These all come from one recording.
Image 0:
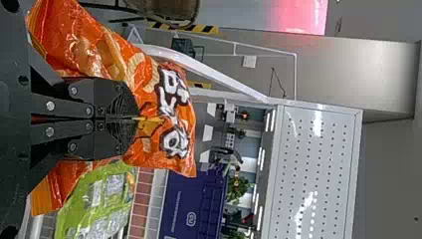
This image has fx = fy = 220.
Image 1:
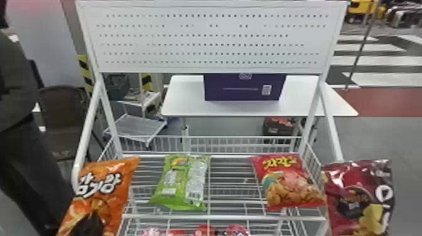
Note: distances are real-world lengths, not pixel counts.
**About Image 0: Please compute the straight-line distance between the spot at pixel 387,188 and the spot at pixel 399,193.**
Roughly 0.16 m.

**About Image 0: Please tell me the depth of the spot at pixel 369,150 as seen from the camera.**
Roughly 2.54 m.

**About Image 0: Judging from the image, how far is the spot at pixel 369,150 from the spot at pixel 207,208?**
Roughly 2.38 m.

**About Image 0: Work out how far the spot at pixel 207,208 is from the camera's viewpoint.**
Roughly 1.12 m.

